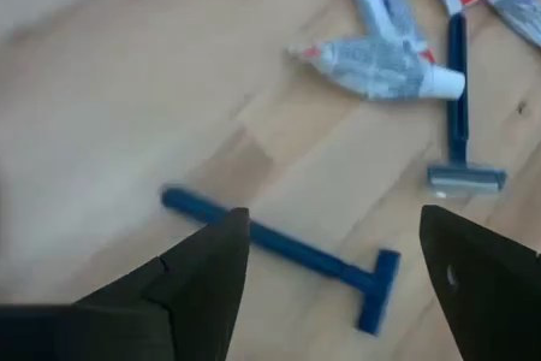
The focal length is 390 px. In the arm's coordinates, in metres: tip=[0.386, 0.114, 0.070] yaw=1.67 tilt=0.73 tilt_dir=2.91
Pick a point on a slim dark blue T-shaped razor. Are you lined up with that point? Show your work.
Slim dark blue T-shaped razor: at (301, 255)
Where the gripper would land if lowered vertically: (281, 243)
Offset right in the picture ≈ 0.010 m
Offset up in the picture ≈ -0.005 m
Picture right, in the arm's axes = (cos(yaw), sin(yaw)) = (cos(1.67), sin(1.67)) = (-0.099, 0.995)
Picture up, in the arm's axes = (-sin(yaw), cos(yaw)) = (-0.995, -0.099)
Move = offset right * picture right + offset up * picture up = 0.010 * (-0.099, 0.995) + (-0.005) * (-0.995, -0.099) = (0.004, 0.010) m
Goal = tip + move = (0.386, 0.114) + (0.004, 0.010) = (0.390, 0.124) m
Distance to move = sqrt(0.004^2 + 0.010^2) = 0.011 m
Lined up (within 0.02 m)? 0.011 < 0.02, so yes
